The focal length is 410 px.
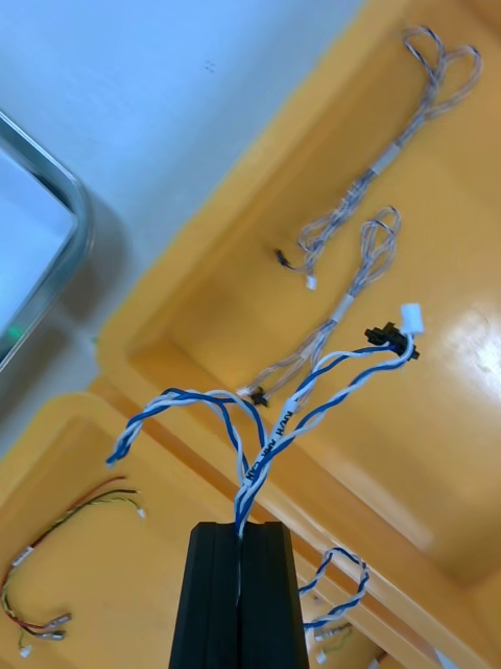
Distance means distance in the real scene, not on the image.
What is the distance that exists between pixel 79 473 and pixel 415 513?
0.250 m

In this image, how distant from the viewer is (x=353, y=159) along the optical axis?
250 mm

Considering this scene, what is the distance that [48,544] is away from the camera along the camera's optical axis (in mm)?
321

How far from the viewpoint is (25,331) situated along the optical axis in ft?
0.859

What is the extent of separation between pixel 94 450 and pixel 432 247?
0.273 m

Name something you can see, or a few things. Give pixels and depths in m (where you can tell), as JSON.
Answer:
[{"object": "white connector", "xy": [410, 316], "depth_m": 0.267}, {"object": "small black connector", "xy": [385, 336]}]

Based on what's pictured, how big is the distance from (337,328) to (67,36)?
0.818 ft

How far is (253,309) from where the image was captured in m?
0.275

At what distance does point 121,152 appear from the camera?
0.865 feet

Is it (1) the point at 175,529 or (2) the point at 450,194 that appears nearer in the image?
(2) the point at 450,194

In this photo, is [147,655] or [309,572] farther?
[147,655]

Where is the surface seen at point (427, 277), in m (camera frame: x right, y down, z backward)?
(0.119, -0.036, -0.264)

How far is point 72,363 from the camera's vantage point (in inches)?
11.62

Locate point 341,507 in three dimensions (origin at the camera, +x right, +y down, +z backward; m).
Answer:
(0.066, 0.114, -0.271)

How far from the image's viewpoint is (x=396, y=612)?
0.242 m

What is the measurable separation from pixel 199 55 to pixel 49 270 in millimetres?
165

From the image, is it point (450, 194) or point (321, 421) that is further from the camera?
point (321, 421)

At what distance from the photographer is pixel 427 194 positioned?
0.254 m
